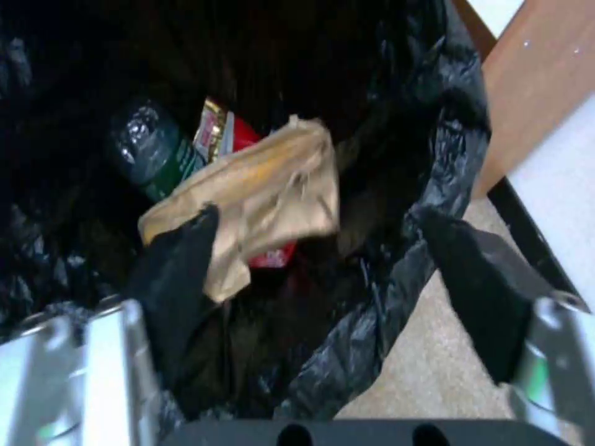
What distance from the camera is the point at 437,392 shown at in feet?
1.494

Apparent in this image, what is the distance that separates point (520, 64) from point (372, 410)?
1.335ft

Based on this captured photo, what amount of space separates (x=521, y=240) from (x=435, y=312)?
30.8cm

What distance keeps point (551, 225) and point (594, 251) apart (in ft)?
0.243

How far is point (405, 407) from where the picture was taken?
42.9 cm

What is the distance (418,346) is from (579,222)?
0.391 metres

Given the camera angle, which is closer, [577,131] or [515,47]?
[515,47]

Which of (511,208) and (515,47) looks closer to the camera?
(515,47)

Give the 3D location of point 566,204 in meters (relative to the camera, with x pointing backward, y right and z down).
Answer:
(-0.589, 0.529, -0.028)

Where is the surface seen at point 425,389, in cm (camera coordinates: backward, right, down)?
(-45.1, 19.1, 18.8)

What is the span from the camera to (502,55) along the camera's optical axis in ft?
1.230

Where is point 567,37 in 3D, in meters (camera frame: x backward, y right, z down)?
(-0.398, 0.356, -0.185)

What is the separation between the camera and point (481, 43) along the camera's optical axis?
394mm

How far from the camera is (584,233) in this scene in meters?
0.571

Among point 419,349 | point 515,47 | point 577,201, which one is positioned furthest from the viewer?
point 577,201

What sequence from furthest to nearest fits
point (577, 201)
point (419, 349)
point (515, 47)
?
point (577, 201) > point (419, 349) > point (515, 47)

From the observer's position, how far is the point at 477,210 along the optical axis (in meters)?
0.681

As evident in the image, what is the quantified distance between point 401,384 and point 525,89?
0.381 m

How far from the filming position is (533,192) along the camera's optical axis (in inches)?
25.13

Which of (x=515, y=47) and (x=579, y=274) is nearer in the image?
(x=515, y=47)

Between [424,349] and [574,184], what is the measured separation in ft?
1.317

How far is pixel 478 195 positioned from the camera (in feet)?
2.244

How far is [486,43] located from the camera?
1.264 feet
